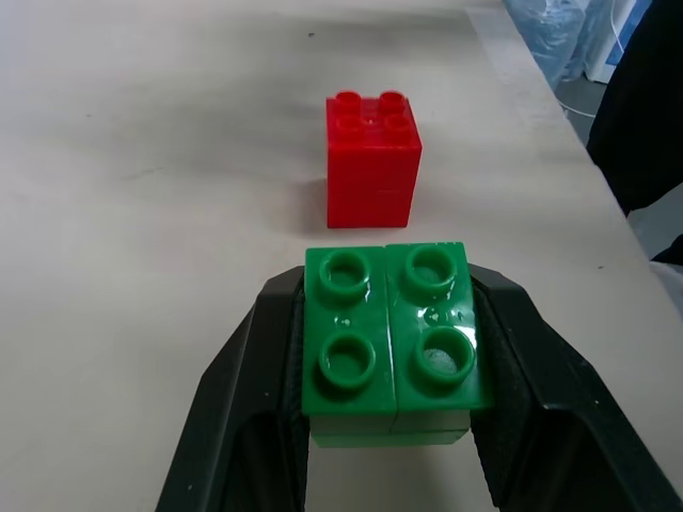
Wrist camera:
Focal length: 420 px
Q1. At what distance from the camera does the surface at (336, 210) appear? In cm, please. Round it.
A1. 15 centimetres.

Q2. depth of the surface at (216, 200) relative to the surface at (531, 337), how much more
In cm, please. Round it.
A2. 10 centimetres.

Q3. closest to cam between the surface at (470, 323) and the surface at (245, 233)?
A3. The surface at (470, 323).

